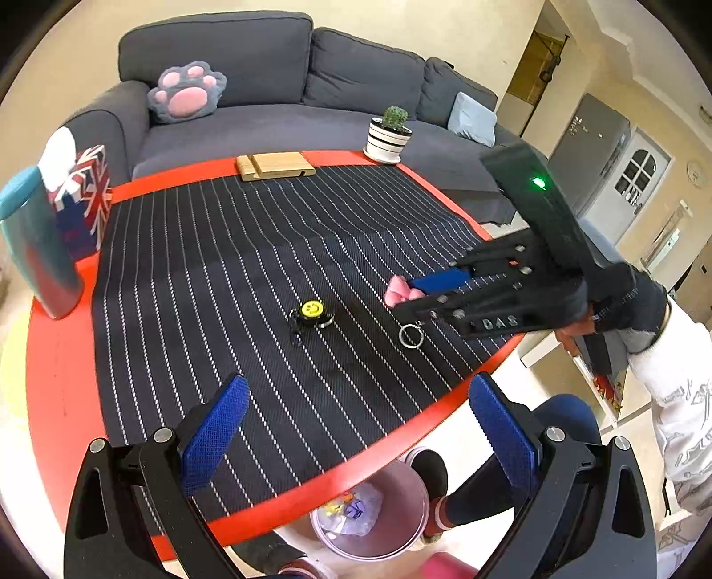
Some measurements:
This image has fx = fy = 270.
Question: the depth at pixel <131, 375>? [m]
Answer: Around 0.167 m

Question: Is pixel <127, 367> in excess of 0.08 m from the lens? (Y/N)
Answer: Y

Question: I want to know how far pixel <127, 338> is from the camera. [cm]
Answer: Around 18.3 cm

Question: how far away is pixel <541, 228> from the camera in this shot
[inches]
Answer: Around 4.5 in

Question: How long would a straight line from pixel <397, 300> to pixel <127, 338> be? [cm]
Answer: Around 25.0 cm

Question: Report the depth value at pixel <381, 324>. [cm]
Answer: Around 27.5 cm

